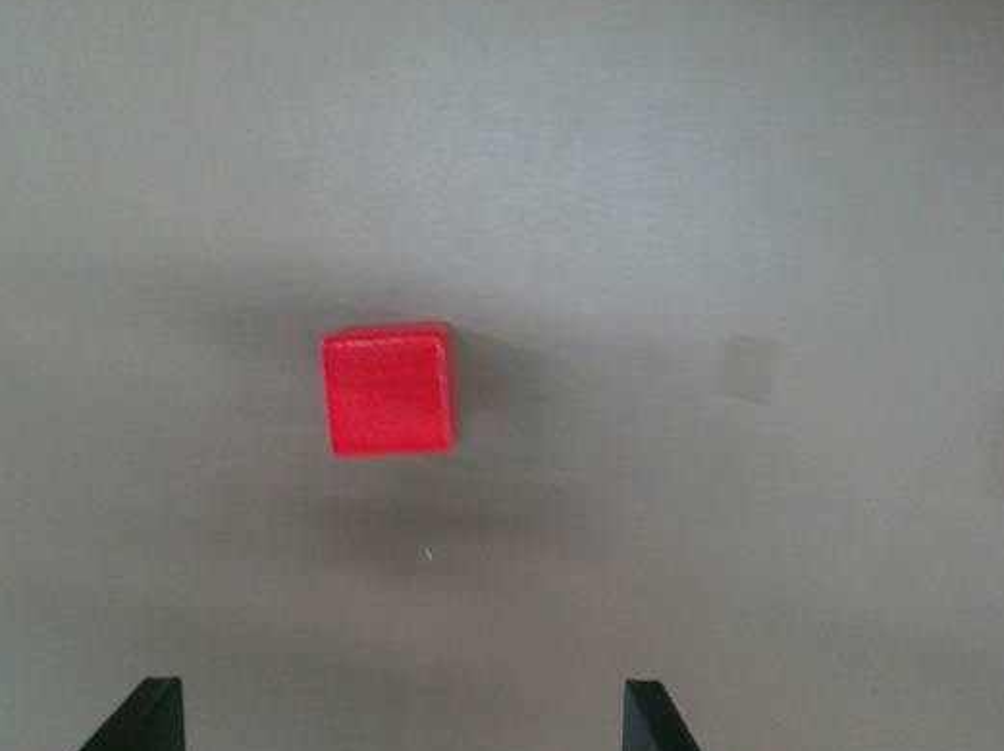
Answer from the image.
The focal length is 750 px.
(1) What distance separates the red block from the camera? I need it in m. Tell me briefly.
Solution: Relative to the camera, the red block sits at a depth of 0.308 m.
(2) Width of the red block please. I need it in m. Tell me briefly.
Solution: The physical width of the red block comes out to 0.052 m.
